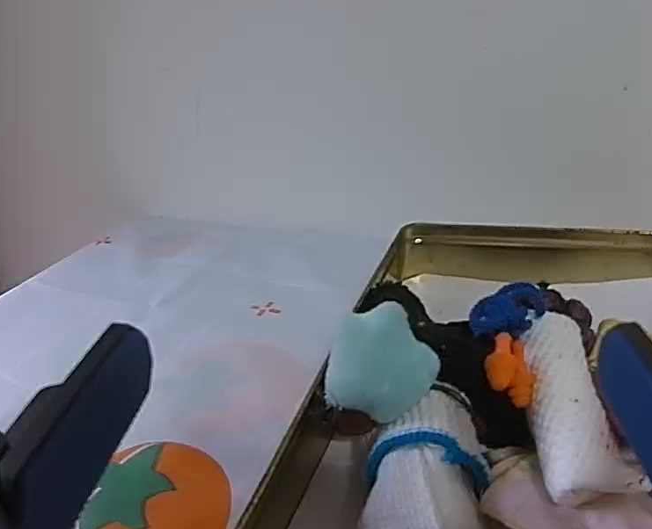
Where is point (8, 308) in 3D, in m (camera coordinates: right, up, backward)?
(-0.220, -0.039, -0.329)

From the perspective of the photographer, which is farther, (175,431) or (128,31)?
(128,31)

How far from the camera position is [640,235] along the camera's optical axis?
28.4 cm

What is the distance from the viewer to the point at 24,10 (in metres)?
0.45

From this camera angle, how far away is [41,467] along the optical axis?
7.0 cm

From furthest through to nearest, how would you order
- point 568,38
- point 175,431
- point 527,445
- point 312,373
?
point 568,38
point 312,373
point 175,431
point 527,445

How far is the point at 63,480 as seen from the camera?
0.07 meters

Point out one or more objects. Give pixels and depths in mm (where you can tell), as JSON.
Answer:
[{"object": "gold metal tray", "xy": [292, 418]}, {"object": "teal plush star", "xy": [380, 365], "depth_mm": 199}]

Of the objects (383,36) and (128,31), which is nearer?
(383,36)

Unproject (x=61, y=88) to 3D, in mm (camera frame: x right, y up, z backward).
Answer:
(-266, 162, -467)

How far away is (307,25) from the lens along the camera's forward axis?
37.0cm

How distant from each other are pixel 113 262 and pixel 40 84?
23.0 cm

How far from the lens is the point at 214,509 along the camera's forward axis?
193 mm

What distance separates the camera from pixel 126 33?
1.380 feet

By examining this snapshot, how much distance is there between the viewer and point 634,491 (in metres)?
0.14

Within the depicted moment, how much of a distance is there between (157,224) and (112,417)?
0.40 meters

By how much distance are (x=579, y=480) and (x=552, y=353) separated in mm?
55

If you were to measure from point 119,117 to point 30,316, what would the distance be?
0.22 meters
